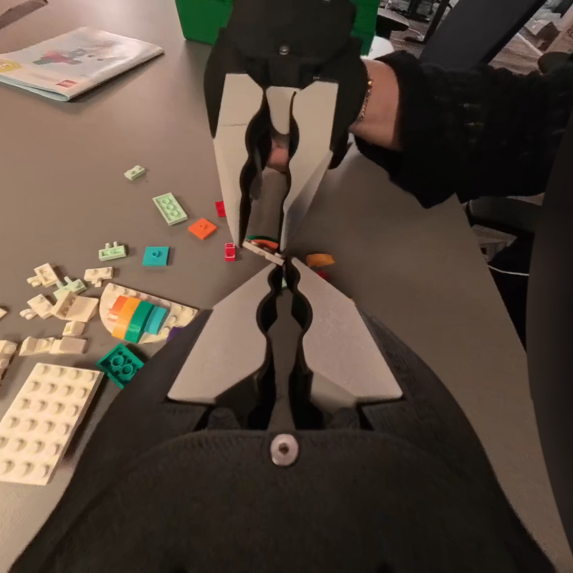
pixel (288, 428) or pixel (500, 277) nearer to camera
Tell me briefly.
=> Closer: pixel (288, 428)
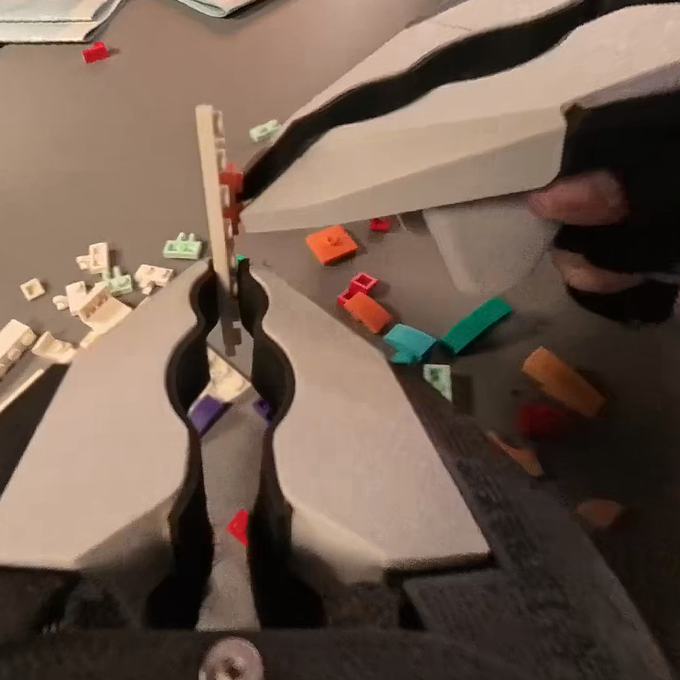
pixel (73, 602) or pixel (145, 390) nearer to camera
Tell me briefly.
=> Closer: pixel (73, 602)
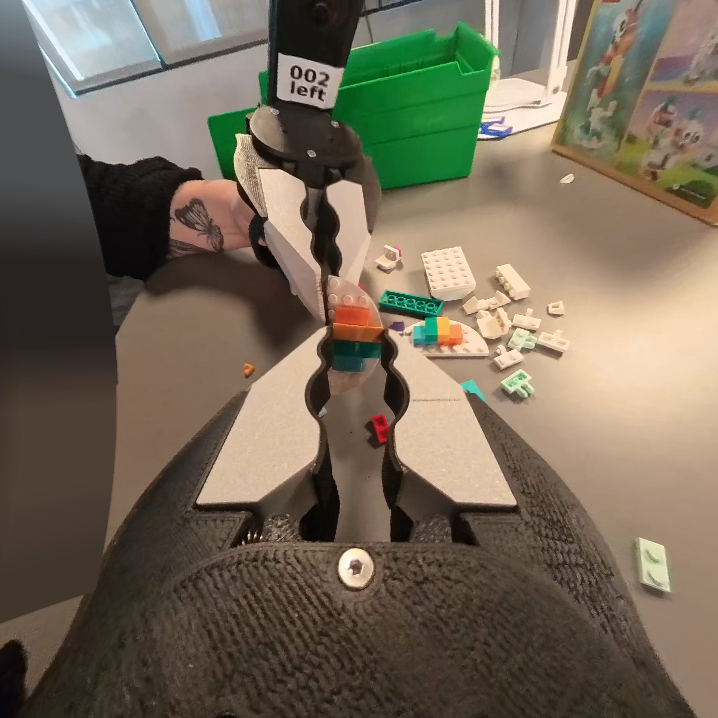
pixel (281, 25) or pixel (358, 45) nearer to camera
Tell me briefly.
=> Closer: pixel (281, 25)
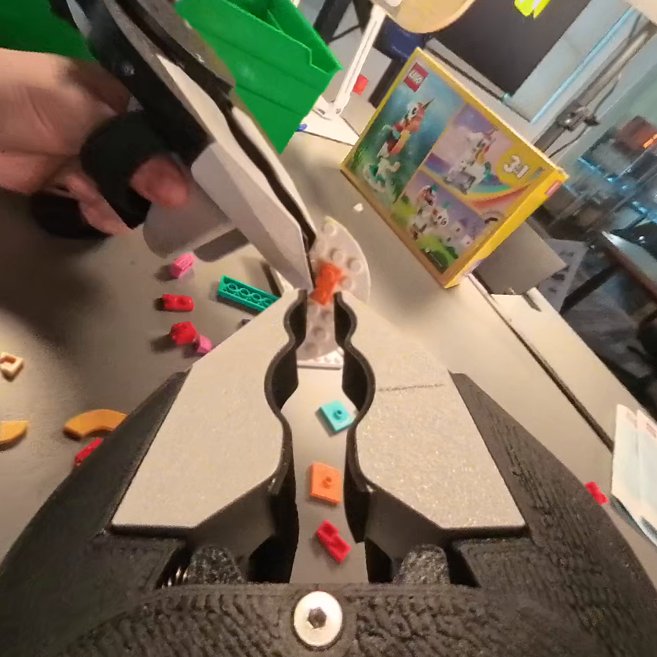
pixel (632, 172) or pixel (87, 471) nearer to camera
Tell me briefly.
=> Closer: pixel (87, 471)
